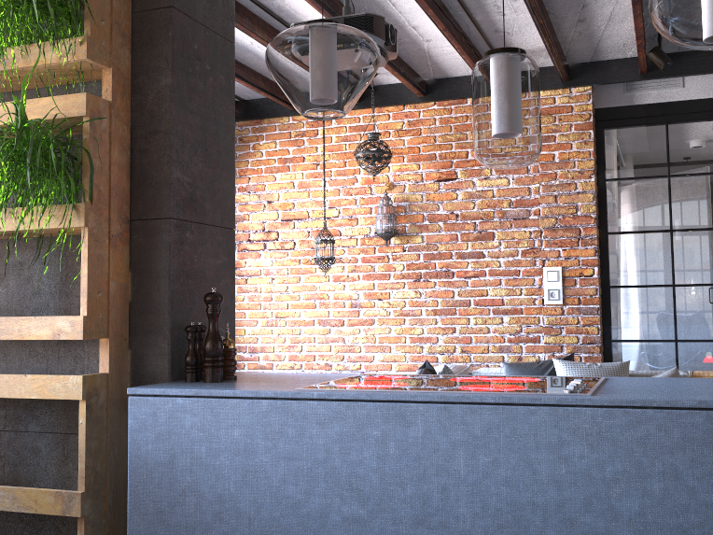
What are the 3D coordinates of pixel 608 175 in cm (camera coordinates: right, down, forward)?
(177, -64, 578)

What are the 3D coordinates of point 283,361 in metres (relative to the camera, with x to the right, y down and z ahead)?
(-0.56, 0.72, 6.38)

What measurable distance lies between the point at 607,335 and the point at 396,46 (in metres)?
2.95

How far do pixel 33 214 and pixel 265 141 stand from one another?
4.22 meters

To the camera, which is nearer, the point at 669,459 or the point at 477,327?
the point at 669,459

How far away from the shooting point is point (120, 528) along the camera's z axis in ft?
8.31

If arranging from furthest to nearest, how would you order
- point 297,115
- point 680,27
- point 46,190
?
point 297,115, point 46,190, point 680,27

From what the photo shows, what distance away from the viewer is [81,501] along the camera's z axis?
2.38 meters

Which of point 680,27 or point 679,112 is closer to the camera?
point 680,27

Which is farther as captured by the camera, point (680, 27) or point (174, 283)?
point (174, 283)

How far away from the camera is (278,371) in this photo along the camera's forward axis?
6.39 meters

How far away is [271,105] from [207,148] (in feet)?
12.4

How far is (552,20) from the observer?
189 inches

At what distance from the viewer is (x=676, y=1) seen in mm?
2132

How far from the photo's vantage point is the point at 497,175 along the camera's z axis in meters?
5.86

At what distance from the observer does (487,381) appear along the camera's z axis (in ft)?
7.67

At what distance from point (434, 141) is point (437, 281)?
1.02m

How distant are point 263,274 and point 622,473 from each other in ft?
15.8

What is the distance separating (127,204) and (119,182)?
0.25 feet

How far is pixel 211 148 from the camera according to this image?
2.80 meters

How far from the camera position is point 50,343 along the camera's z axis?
106 inches

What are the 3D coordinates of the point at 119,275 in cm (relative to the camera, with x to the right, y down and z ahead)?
(-73, 3, 256)

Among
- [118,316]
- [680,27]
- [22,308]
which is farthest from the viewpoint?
[22,308]
